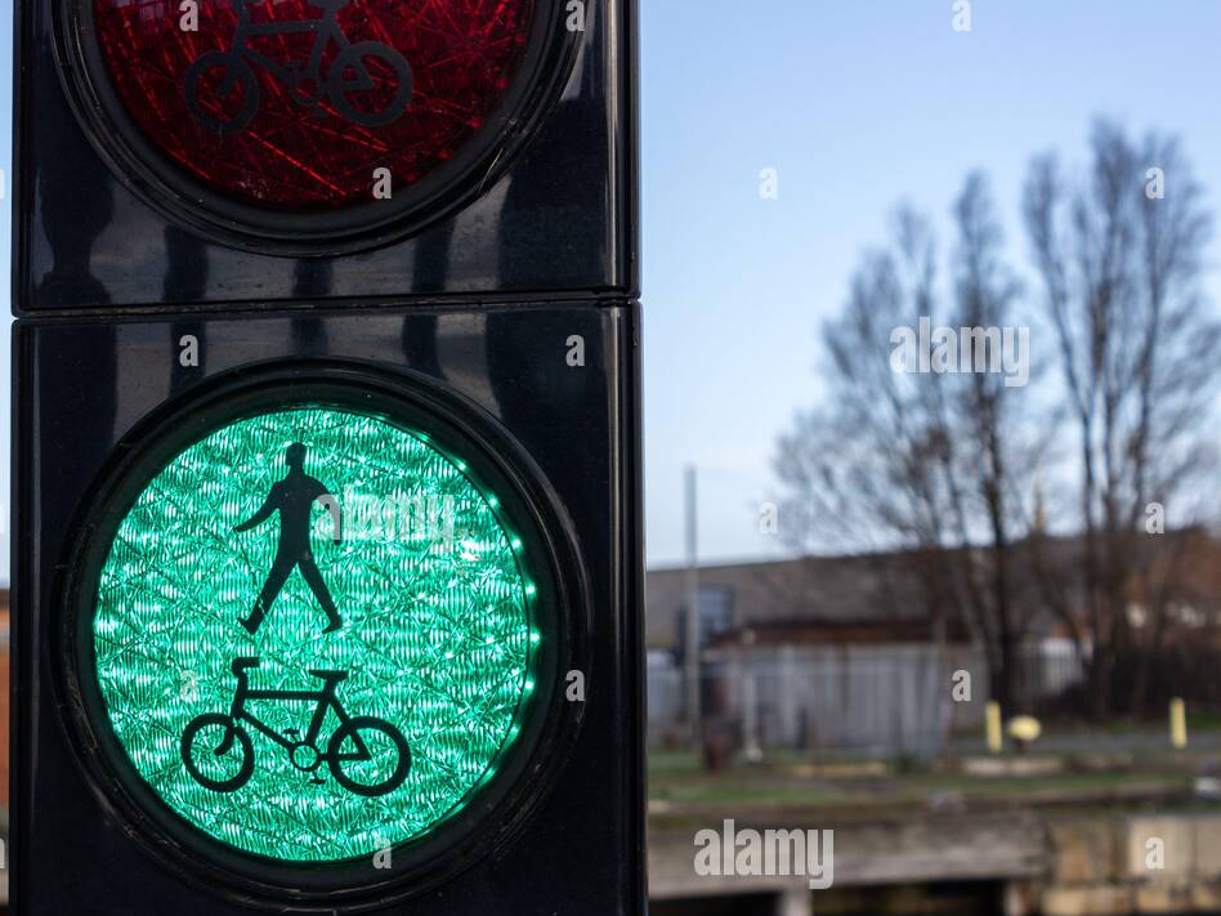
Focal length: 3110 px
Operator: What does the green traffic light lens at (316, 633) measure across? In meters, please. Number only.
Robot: 0.20
